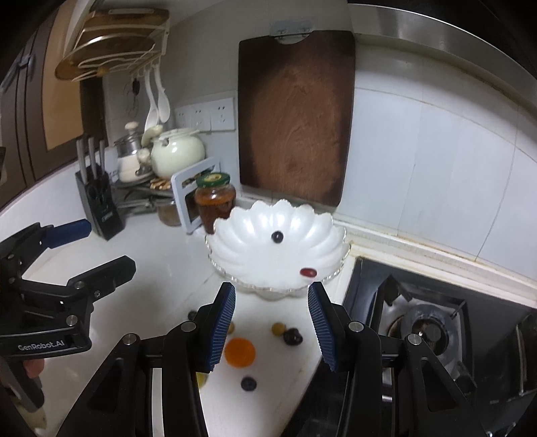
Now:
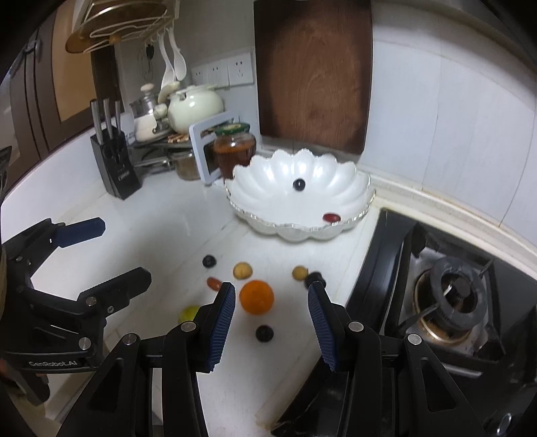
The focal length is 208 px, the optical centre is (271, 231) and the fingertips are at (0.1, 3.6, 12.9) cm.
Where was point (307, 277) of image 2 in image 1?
[286, 332]
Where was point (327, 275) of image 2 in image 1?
[304, 330]
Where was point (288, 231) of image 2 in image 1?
[266, 293]
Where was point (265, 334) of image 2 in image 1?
[249, 384]
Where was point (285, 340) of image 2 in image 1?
[267, 389]
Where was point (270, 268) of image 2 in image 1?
[251, 324]
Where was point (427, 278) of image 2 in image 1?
[398, 327]
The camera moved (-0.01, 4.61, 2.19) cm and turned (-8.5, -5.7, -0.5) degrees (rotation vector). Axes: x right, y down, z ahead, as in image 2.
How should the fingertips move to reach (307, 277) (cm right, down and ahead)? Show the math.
Same point in image 1: (286, 332)
Lens distortion: too large to triangulate
Depth ~ 27.6 cm
Right of the camera ~ 5.0 cm
Down from the camera ~ 6.3 cm
From the fingertips = (right, down, depth) - fingertips = (5.0, 6.3, 27.6) - (0.1, 3.6, 12.9) = (4.9, 2.7, 14.7) cm
Would closing now pinch that exact spot? no
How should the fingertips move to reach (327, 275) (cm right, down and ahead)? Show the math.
Same point in image 1: (304, 330)
Lens distortion: too large to triangulate
Depth ~ 29.6 cm
Right of the camera ~ 8.4 cm
Down from the camera ~ 6.5 cm
From the fingertips = (right, down, depth) - fingertips = (8.4, 6.5, 29.6) - (0.1, 3.6, 12.9) = (8.3, 2.9, 16.7) cm
Would closing now pinch that exact spot? no
